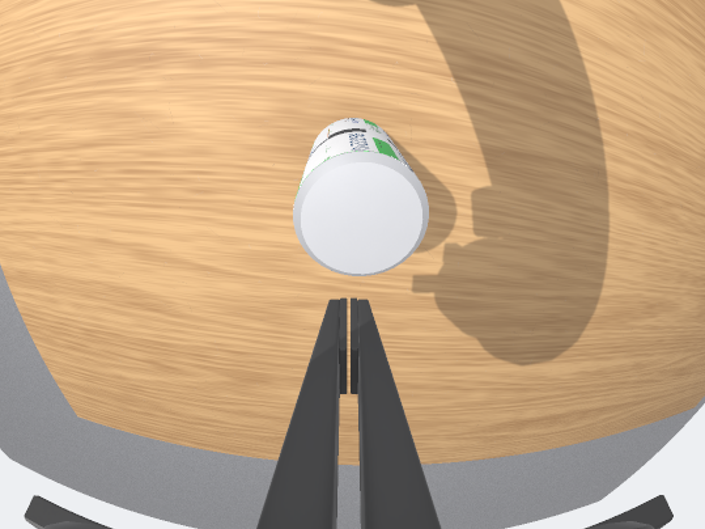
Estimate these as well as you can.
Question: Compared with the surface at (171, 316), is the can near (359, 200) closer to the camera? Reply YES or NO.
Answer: YES.

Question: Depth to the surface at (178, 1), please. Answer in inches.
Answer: 7.6 inches or so.

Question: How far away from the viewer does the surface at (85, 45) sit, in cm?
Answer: It's roughly 19.7 centimetres from the lens.

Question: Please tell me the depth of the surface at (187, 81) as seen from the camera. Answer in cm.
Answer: Roughly 22.8 centimetres.

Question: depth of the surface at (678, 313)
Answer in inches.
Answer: Estimated at 15.3 inches.

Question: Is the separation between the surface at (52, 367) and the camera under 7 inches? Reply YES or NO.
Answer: NO.

